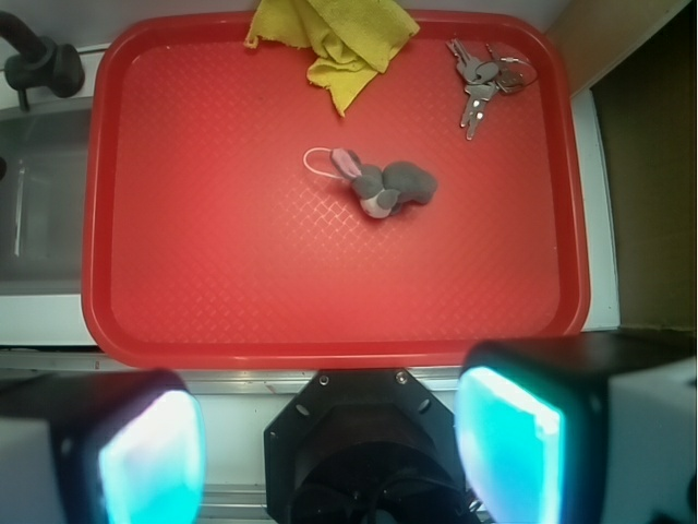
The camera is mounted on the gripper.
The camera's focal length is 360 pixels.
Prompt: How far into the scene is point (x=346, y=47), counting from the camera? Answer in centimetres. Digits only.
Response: 29.3

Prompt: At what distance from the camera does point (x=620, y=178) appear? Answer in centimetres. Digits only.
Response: 29.5

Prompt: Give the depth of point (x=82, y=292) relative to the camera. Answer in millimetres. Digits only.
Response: 279

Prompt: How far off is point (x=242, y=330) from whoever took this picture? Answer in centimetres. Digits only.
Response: 29.1

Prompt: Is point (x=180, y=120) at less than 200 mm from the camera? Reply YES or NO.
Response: NO

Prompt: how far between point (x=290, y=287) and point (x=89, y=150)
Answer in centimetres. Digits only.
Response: 20.6

